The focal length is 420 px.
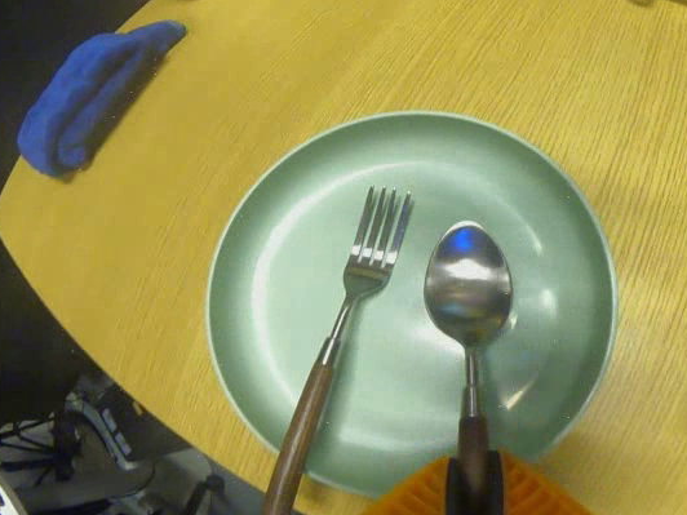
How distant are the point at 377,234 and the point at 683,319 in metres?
0.17

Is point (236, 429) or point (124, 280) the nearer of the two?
point (236, 429)

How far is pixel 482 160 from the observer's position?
216mm

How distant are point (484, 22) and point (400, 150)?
0.504 ft

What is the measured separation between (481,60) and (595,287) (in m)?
0.20

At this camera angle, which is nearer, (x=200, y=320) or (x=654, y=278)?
(x=654, y=278)

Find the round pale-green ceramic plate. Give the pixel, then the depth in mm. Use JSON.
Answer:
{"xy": [301, 199], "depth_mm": 248}

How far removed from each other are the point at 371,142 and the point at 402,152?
0.77 inches

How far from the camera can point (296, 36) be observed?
1.052 feet

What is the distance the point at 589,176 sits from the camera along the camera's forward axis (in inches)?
8.12

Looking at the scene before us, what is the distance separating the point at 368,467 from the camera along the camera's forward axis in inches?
7.40

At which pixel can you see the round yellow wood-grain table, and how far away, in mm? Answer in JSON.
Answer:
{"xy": [637, 137], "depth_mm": 201}

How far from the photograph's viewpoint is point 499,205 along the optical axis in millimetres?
210

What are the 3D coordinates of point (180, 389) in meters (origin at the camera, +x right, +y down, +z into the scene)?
(-0.118, 0.096, 0.263)

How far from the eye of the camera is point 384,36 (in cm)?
28.9

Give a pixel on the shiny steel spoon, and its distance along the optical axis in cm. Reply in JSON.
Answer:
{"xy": [469, 298], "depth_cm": 18.4}

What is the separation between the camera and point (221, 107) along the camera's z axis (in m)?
0.32

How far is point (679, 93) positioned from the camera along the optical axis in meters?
0.20

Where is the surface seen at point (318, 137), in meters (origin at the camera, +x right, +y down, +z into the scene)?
(-0.018, -0.078, 0.235)
